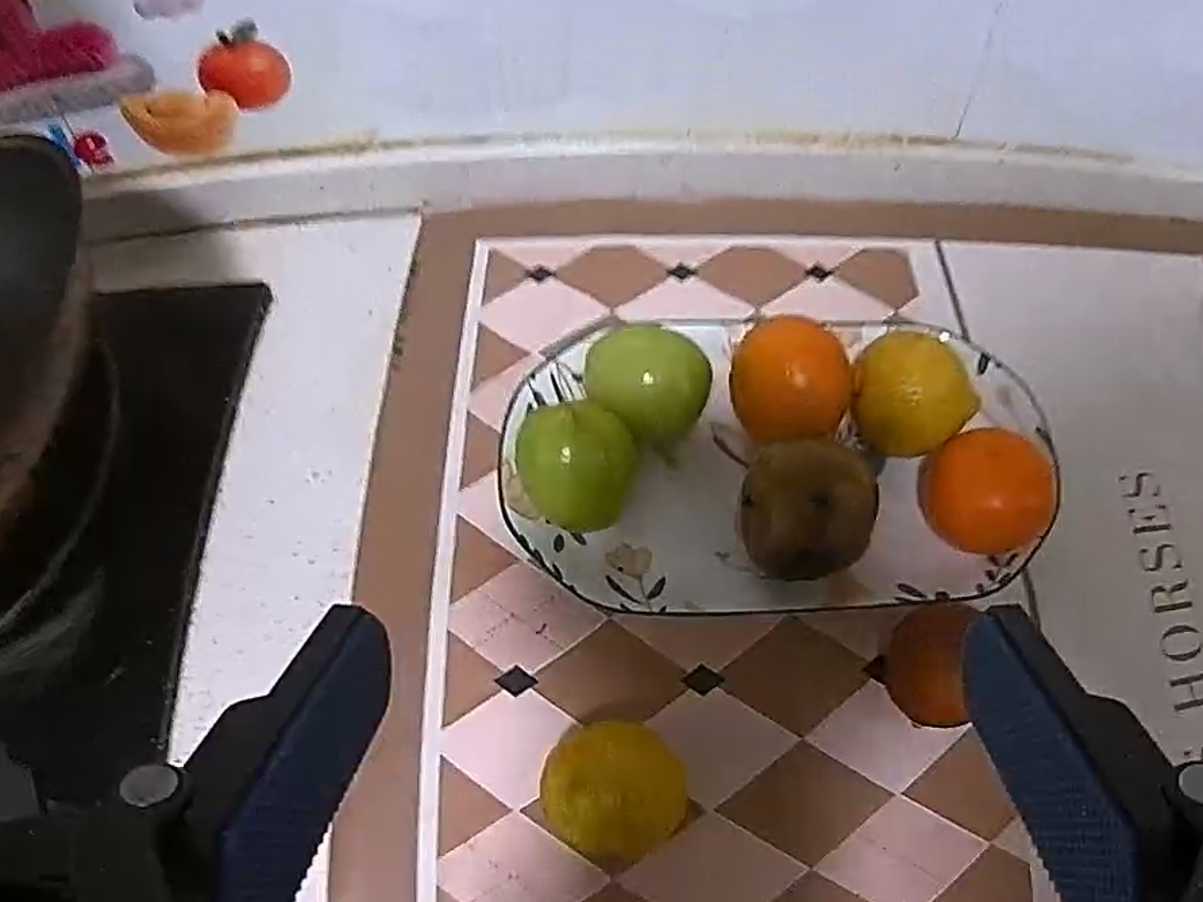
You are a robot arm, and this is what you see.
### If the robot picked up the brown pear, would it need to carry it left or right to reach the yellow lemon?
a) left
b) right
a

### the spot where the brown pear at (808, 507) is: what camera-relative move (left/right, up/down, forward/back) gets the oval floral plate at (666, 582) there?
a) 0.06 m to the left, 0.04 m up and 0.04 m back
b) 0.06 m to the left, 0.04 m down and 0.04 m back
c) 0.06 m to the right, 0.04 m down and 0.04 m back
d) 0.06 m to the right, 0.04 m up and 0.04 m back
d

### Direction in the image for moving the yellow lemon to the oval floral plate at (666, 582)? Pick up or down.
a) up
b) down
a

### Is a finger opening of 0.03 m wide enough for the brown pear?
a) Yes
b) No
b

